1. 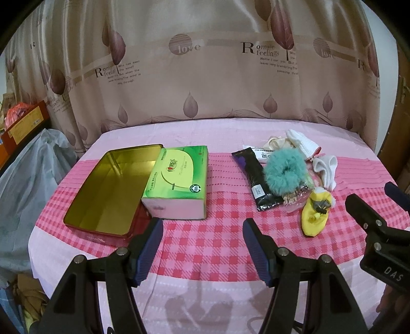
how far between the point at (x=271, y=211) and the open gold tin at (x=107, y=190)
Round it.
Close to 35 cm.

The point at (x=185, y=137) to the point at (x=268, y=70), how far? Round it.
About 35 cm, straight-line.

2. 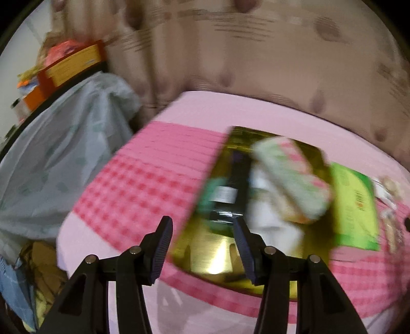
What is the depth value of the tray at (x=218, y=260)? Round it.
Estimated at 17 cm.

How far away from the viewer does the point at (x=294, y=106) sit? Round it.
Approximately 38 cm.

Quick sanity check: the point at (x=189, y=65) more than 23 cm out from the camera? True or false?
true

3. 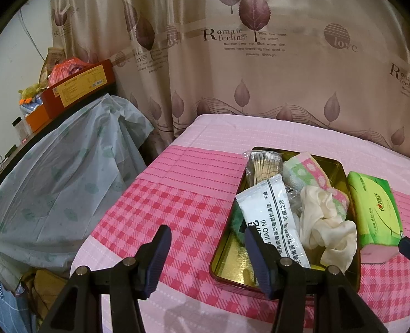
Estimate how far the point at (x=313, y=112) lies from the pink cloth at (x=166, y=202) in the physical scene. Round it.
Approximately 46 cm.

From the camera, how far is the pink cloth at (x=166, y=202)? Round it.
The depth is 29 cm.

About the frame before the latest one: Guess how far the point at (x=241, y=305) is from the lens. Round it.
Somewhere near 13 cm.

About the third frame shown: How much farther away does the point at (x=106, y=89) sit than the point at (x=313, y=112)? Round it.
The point at (x=106, y=89) is 21 cm farther back.

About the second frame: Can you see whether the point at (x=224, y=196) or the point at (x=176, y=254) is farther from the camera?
The point at (x=224, y=196) is more distant.

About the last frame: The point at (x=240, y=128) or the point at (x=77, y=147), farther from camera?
The point at (x=77, y=147) is further away.

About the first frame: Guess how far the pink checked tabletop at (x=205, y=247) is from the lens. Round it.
The camera is 22 cm from the pink checked tabletop at (x=205, y=247).

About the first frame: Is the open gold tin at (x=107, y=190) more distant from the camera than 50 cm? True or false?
false

